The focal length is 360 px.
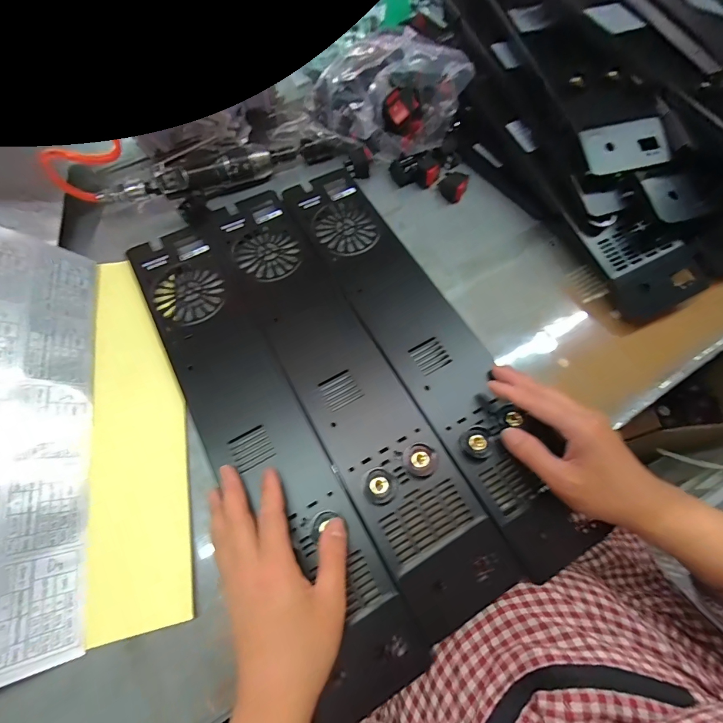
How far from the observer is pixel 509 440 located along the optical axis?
31.8 centimetres

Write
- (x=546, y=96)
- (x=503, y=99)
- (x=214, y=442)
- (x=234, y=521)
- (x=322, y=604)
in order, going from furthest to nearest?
(x=503, y=99) > (x=546, y=96) > (x=214, y=442) > (x=234, y=521) > (x=322, y=604)

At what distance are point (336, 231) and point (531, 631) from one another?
43.3 centimetres

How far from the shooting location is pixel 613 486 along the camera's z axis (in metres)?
0.273

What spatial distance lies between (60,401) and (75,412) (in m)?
0.015

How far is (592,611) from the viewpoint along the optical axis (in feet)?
0.950

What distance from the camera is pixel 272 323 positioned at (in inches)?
15.12

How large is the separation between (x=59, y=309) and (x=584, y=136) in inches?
23.11

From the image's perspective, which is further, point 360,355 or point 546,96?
point 546,96

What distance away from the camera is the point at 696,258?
41.8 cm

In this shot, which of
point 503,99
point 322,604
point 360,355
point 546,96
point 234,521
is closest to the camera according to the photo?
point 322,604

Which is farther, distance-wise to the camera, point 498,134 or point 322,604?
point 498,134

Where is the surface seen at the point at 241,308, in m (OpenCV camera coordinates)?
(-0.131, -0.058, 0.389)

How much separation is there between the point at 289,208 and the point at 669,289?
1.486 ft

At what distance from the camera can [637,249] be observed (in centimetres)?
40.7

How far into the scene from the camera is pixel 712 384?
913 mm

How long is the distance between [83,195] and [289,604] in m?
0.498

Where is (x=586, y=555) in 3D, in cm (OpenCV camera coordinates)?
(22.3, 19.2, 35.2)

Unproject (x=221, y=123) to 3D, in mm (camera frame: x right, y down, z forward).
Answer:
(-181, -306, 460)

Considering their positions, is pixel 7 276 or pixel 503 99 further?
pixel 503 99

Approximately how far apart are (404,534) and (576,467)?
14.9 cm

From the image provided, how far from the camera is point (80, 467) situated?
0.327m

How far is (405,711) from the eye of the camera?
273mm
